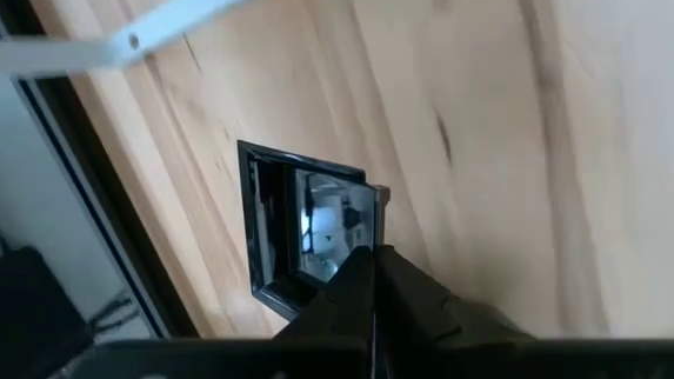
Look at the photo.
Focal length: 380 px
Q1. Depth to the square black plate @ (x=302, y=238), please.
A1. 13.0 cm

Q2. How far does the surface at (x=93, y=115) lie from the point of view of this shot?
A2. 23.2 cm

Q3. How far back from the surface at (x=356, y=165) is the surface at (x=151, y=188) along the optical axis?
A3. 5.8 cm

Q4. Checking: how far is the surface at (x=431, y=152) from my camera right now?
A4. 16.4 cm

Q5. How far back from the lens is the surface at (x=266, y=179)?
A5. 12.7 cm

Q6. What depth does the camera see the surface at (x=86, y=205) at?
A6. 23.6 cm

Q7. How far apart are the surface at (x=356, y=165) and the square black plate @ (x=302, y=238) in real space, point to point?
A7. 6.0 cm

